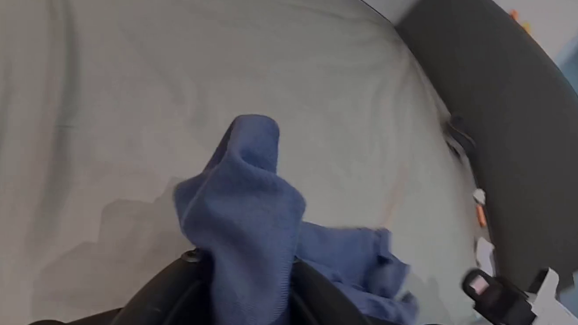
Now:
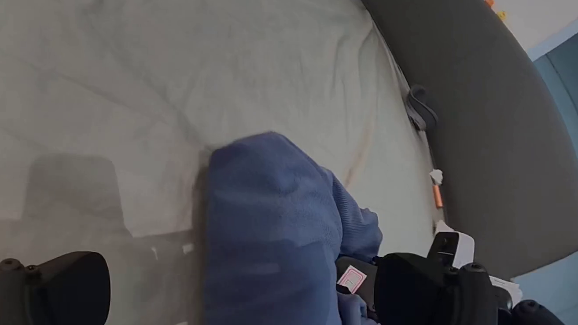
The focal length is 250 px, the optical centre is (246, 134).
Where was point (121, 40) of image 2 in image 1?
[219, 141]
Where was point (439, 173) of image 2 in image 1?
[481, 192]
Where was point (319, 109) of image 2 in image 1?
[358, 164]
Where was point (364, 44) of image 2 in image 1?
[400, 85]
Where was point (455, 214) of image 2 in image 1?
[499, 226]
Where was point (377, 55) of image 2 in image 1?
[415, 91]
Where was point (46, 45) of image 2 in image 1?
[172, 151]
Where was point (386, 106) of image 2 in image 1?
[423, 143]
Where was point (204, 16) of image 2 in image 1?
[267, 109]
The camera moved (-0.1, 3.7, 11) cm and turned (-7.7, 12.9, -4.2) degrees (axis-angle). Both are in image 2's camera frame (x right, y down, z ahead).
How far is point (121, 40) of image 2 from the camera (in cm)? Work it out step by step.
Match in image 1: (219, 141)
Lens distortion: too large to triangulate
Depth ~ 16.6 cm
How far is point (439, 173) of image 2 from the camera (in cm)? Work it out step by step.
Match in image 1: (481, 192)
Lens distortion: too large to triangulate
Depth ~ 62.7 cm
